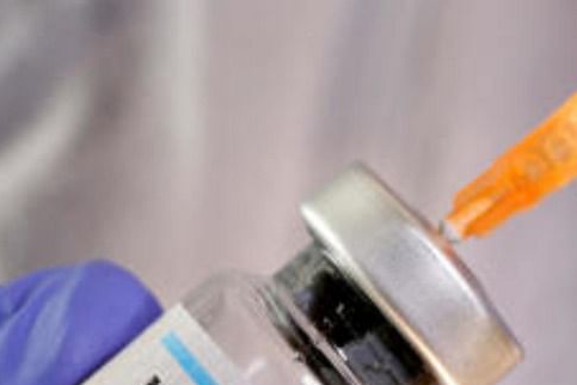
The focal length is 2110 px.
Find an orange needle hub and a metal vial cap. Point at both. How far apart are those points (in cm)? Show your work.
Orange needle hub: pixel (554, 153), depth ≈ 16.4 cm
Metal vial cap: pixel (412, 280), depth ≈ 15.8 cm
Offset in the image plane ≈ 1.5 cm
Depth offset = 16.4 − 15.8 = 0.6 cm
Total distance = √(offset in the image plane² + depth offset²) = √(1.5² + 0.6²) = 1.6 cm
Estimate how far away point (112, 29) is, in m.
0.22
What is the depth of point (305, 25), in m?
0.22
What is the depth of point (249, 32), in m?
0.22
